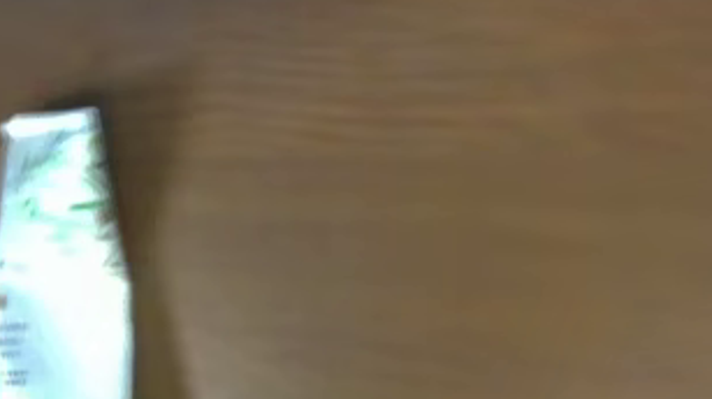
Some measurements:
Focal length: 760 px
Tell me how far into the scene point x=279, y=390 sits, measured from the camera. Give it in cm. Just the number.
32
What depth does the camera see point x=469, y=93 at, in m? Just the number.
0.28
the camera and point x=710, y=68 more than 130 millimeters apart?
yes
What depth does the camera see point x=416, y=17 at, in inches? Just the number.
11
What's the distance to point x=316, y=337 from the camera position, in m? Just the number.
0.31
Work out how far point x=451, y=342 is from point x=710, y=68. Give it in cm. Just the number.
13
